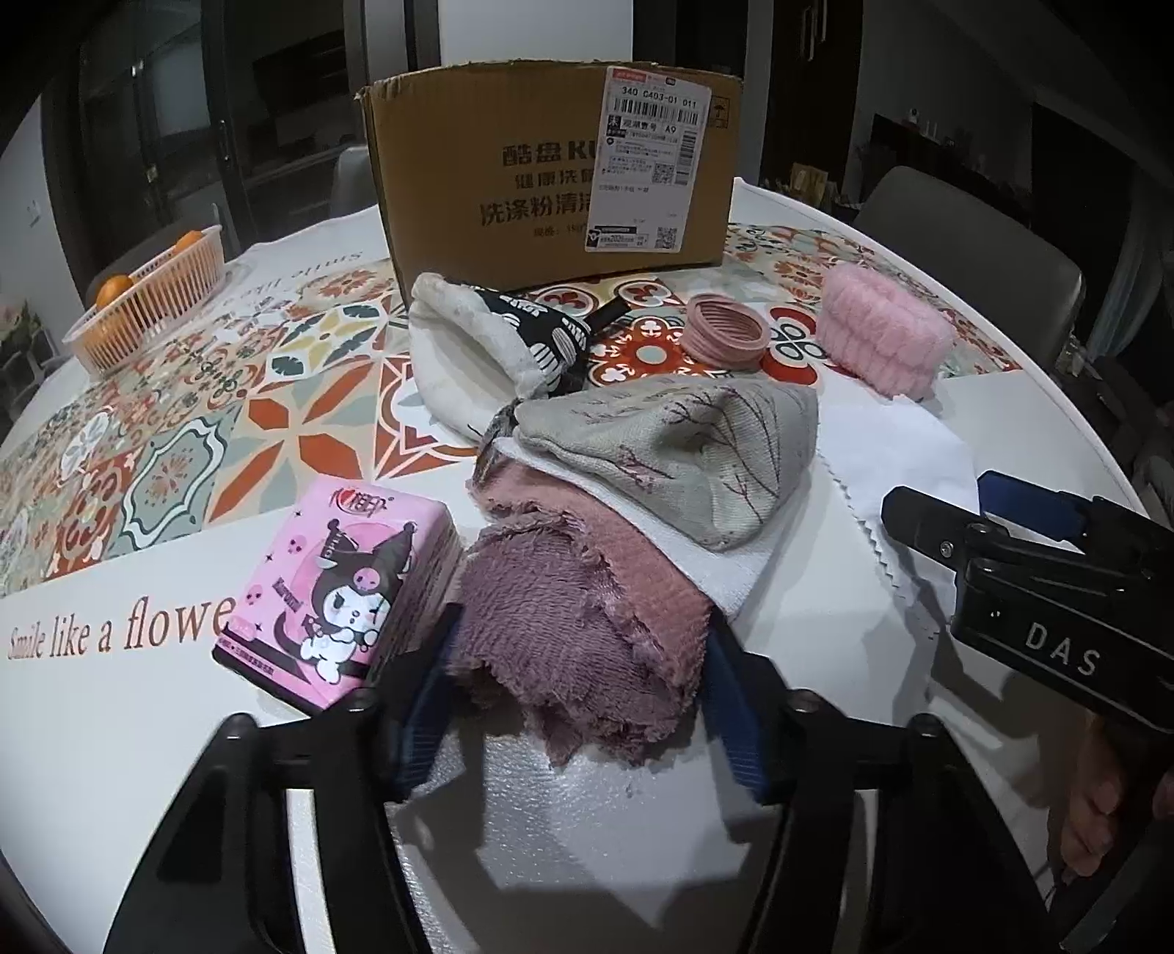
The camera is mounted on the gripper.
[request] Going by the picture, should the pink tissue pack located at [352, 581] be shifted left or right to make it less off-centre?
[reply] right
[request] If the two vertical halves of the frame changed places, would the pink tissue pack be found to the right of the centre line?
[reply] yes
